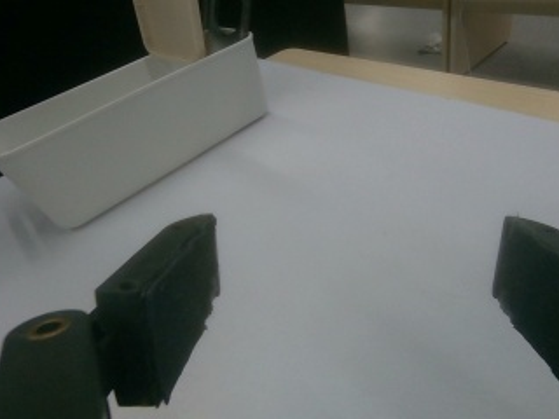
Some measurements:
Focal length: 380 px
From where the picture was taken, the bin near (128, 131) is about 360 millimeters away.
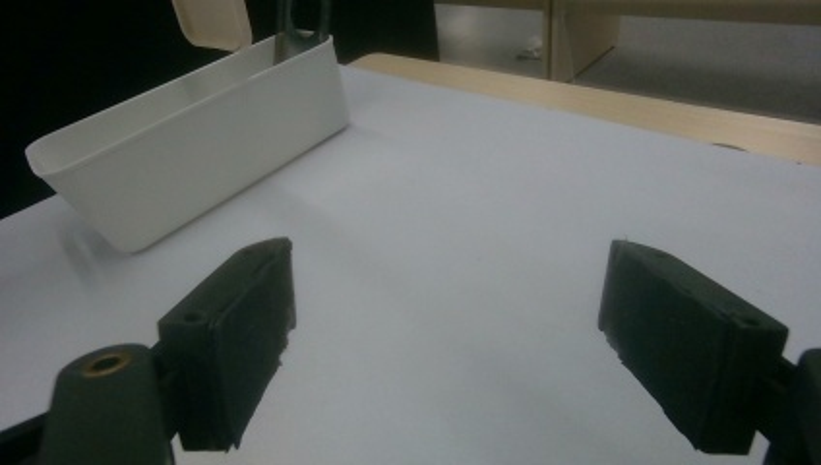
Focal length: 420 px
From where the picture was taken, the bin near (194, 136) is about 357 millimeters away.
